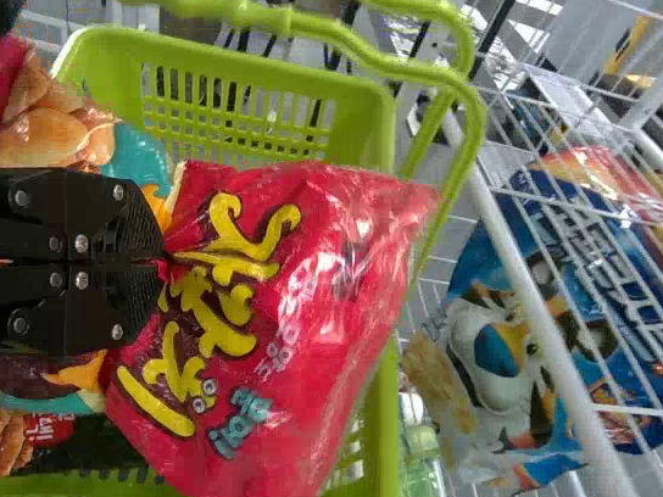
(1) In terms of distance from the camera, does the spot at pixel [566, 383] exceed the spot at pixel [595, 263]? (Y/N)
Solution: N.
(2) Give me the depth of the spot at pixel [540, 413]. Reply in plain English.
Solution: 0.404 m from the camera.
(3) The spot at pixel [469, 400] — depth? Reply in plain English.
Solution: The camera is 0.461 m from the spot at pixel [469, 400].
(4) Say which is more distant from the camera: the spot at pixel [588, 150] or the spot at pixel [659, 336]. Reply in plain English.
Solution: The spot at pixel [588, 150] is more distant.
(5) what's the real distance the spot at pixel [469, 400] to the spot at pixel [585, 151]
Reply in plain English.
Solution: That's roughly 0.273 m.
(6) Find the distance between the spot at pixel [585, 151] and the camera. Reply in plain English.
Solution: Maybe 0.482 m.
